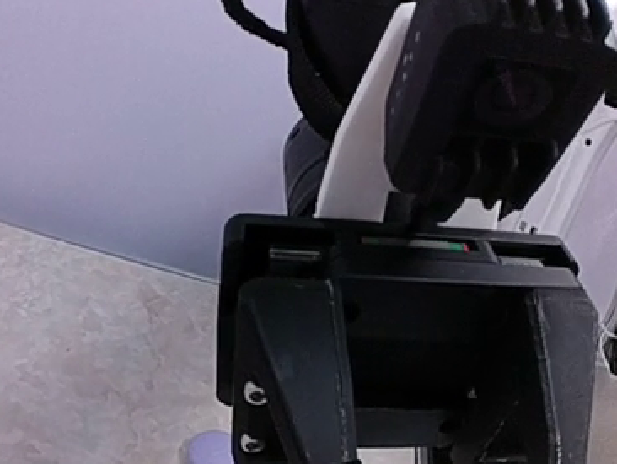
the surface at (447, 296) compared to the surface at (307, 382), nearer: the surface at (307, 382)
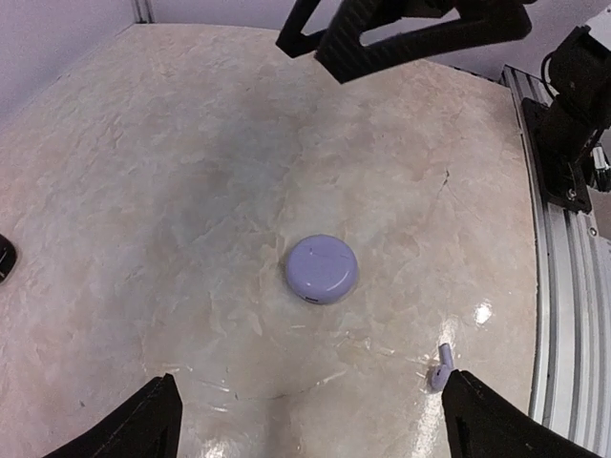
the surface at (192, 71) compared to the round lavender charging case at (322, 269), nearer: the round lavender charging case at (322, 269)
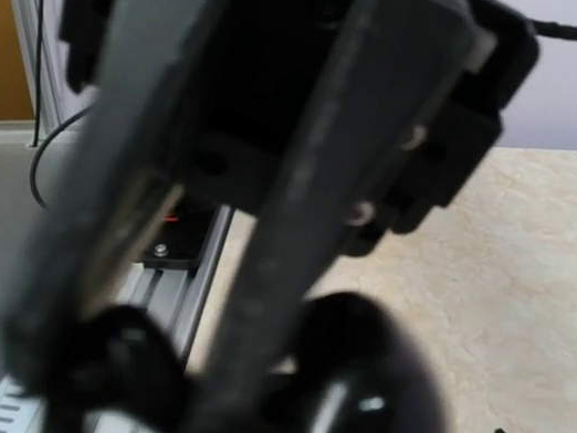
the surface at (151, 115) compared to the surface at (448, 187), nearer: the surface at (151, 115)
